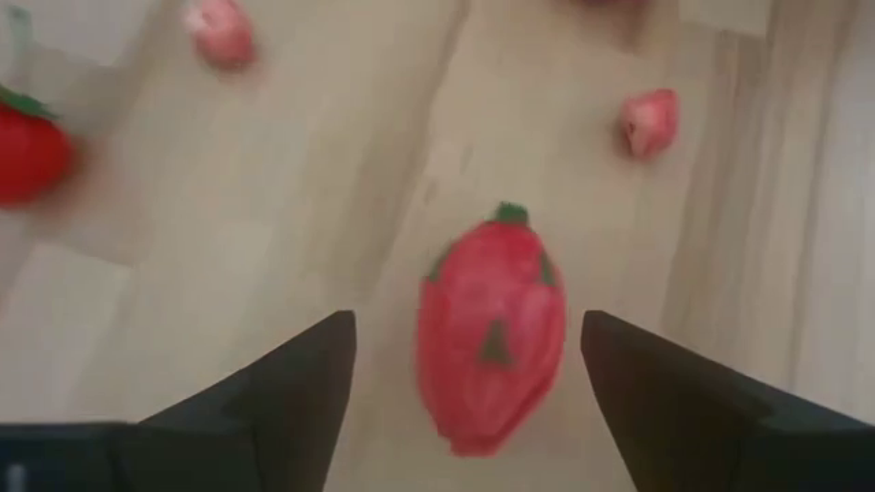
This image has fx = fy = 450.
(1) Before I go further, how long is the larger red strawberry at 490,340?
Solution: About 7.0 cm.
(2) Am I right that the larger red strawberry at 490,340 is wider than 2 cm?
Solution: yes
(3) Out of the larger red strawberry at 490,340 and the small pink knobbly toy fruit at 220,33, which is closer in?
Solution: The larger red strawberry, by the look of it.
